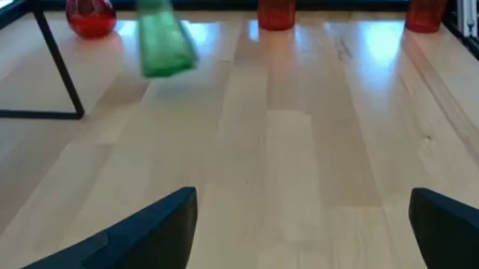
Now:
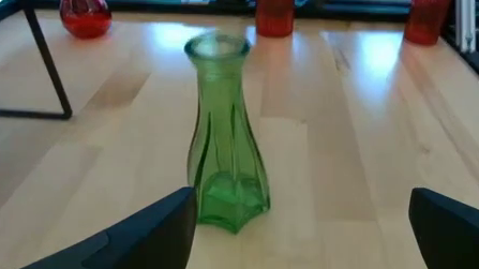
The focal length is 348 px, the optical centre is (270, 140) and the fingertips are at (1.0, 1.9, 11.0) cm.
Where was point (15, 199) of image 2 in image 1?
[35, 198]
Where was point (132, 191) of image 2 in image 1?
[146, 187]
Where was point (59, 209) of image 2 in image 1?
[77, 206]
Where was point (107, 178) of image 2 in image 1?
[121, 174]
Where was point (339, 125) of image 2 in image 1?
[342, 115]
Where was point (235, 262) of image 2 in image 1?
[244, 248]
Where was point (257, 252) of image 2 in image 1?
[266, 238]
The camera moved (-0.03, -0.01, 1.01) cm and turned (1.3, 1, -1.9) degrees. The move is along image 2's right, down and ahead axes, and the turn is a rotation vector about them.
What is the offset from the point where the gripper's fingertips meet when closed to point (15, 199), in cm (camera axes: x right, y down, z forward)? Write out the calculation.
Match in image 1: (35, 198)
Lens distortion: small
Without the rotation = (35, 198) rotated by (-1.3, -1, 1.9) degrees = (23, 199)
Shift in x = 23 - 15 = 8 px, too small to triangulate
Depth by eye: about 26.1 cm
Right of the camera: about -19.4 cm
Down from the camera: about 4.5 cm
Offset = (right, down, depth) - fingertips = (-19.4, 4.5, 26.1) - (1.0, 1.9, 11.0) = (-20.4, 2.6, 15.1) cm
Would the fingertips close on that exact spot? no
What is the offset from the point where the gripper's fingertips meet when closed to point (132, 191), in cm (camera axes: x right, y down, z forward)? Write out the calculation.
Match in image 1: (146, 187)
Lens distortion: small
Without the rotation = (146, 187) rotated by (-1.3, -1, 1.9) degrees = (137, 191)
Shift in x = 137 - 132 = 5 px, too small to triangulate
Depth by eye: about 27.3 cm
Right of the camera = (x - centre x) * depth / focal length = (132 - 270) * 27.3 / 348 = -10.8 cm
Down from the camera = (y - centre y) * depth / focal length = (191 - 140) * 27.3 / 348 = 4.0 cm
Offset = (right, down, depth) - fingertips = (-10.8, 4.0, 27.3) - (1.0, 1.9, 11.0) = (-11.8, 2.1, 16.3) cm
Would the fingertips close on that exact spot? no
